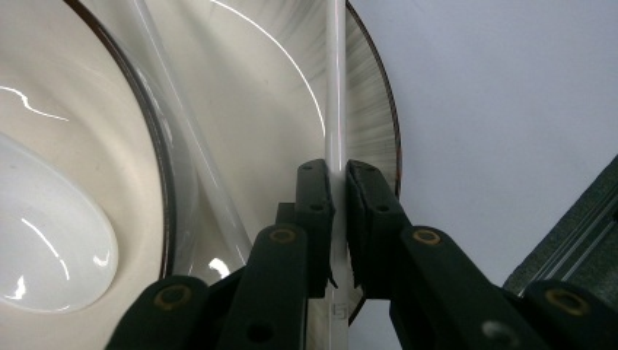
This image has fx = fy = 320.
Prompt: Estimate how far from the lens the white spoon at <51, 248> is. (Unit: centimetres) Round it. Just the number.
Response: 10

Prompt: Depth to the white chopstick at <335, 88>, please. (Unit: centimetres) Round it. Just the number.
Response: 10

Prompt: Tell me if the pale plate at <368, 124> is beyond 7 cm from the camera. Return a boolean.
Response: true

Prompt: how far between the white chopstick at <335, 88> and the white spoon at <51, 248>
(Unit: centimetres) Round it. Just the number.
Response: 10

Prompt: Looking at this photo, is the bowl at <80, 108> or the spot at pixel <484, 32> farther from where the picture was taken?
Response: spot at pixel <484, 32>

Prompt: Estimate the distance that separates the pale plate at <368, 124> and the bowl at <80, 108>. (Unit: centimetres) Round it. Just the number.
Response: 10

